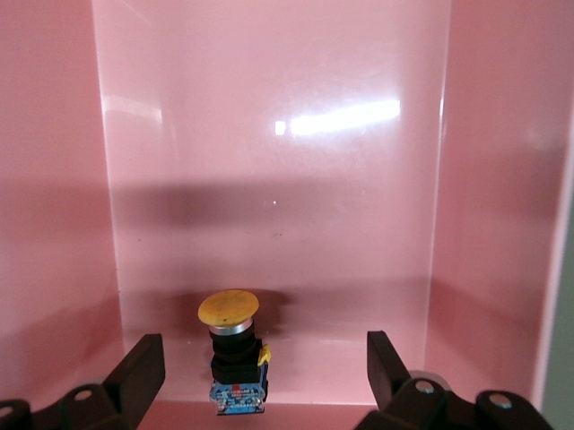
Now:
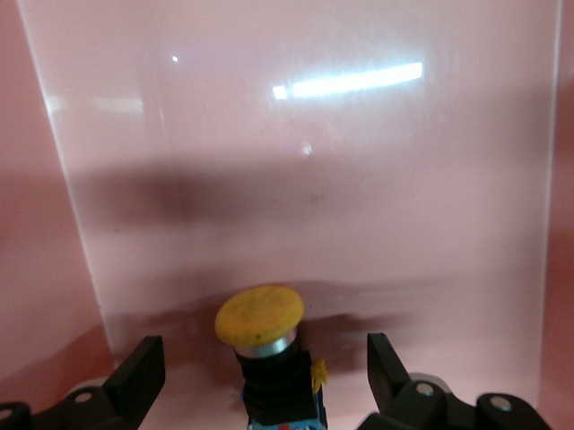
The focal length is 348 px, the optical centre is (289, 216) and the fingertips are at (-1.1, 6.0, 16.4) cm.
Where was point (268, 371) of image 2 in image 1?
[229, 345]
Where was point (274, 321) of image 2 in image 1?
[237, 311]
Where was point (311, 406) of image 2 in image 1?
[256, 374]
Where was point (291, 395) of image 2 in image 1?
[242, 364]
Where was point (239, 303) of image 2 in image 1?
[216, 298]
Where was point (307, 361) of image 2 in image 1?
[258, 344]
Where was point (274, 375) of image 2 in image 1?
[233, 349]
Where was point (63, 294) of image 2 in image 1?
[97, 274]
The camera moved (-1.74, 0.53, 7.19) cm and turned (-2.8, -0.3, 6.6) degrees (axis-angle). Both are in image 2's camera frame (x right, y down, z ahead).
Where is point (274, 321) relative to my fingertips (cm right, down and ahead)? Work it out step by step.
Same point in image 1: (237, 311)
Lens distortion: small
With the camera's turn undone = (237, 311) rotated by (2.8, 0.3, -6.6) degrees = (250, 298)
Disparity in x = 250 − 274 = -24 px
Pixels from centre = 250 − 289 = -39 px
Depth = (focal length × move right − pixels from centre × move ahead) ÷ disparity = (348 × (-1.74) − (-39) × 7.19) ÷ (-24) = (-605.52 − (-280.41)) ÷ (-24) = -325.11 ÷ (-24) = 13.5 cm
Right of the camera = (x − centre x) × depth ÷ focal length = (274 − 289) × 13.5 ÷ 348 = -0.6 cm
Down from the camera = (y − centre y) × depth ÷ focal length = (321 − 216) × 13.5 ÷ 348 = 4.1 cm
From the fingertips = (right, down, depth) − fingertips = (-0.6, 4.1, 13.5) − (-1.1, 6.0, 16.4) = (0.5, -1.9, -2.9) cm
Between the fingers? no
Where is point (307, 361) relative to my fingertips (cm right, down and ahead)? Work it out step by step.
Same point in image 1: (258, 344)
Lens distortion: small
With the camera's turn undone = (258, 344) rotated by (2.8, 0.3, -6.6) degrees = (274, 328)
Disparity in x = 274 − 307 = -33 px
Pixels from centre = 274 − 289 = -15 px
Depth = (focal length × move right − pixels from centre × move ahead) ÷ disparity = (348 × (-1.74) − (-15) × 7.19) ÷ (-33) = (-605.52 − (-107.85)) ÷ (-33) = -497.67 ÷ (-33) = 15.1 cm
Right of the camera = (x − centre x) × depth ÷ focal length = (307 − 289) × 15.1 ÷ 348 = 0.8 cm
Down from the camera = (y − centre y) × depth ÷ focal length = (361 − 216) × 15.1 ÷ 348 = 6.3 cm
From the fingertips = (right, down, depth) − fingertips = (0.8, 6.3, 15.1) − (-1.1, 6.0, 16.4) = (1.9, 0.3, -1.3) cm
Between the fingers? yes
